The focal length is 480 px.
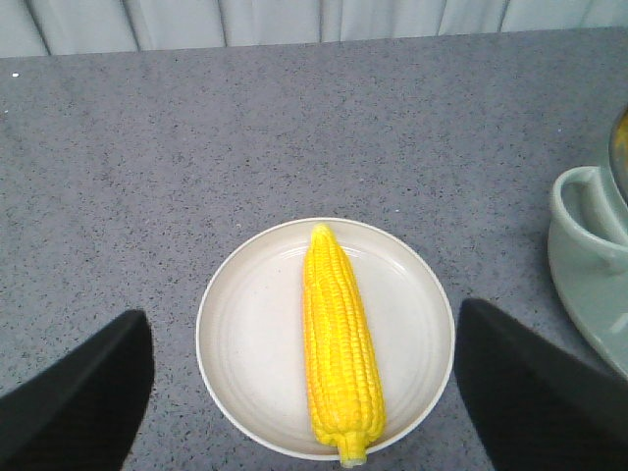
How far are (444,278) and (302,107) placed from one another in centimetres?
26.8

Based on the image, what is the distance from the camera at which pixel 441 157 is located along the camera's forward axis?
0.515 meters

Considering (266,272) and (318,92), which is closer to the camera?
(266,272)

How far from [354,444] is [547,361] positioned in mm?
247

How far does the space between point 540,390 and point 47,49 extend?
2.424ft

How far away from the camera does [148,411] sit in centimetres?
35.8

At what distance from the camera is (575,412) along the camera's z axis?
7.4cm

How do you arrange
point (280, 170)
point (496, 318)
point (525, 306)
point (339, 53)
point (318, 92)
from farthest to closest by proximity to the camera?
1. point (339, 53)
2. point (318, 92)
3. point (280, 170)
4. point (525, 306)
5. point (496, 318)

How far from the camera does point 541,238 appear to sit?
1.456ft

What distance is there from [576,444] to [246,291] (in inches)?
13.68

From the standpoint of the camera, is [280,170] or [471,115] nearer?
[280,170]

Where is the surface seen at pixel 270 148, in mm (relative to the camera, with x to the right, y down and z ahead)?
(-39, -76, 531)

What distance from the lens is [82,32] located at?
640 mm

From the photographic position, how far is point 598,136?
1.720 ft

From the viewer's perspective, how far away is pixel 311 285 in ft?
1.232

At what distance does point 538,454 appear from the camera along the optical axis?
84 millimetres

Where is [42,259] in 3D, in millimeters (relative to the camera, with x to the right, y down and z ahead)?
(-241, 38, 447)

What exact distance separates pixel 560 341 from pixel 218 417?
26.8 centimetres

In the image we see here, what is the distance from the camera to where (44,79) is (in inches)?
24.48

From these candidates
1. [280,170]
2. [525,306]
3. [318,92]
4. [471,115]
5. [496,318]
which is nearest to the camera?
[496,318]

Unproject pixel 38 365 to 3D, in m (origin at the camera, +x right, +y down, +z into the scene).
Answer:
(-0.210, 0.116, 0.384)

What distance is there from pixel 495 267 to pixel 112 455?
1.280ft
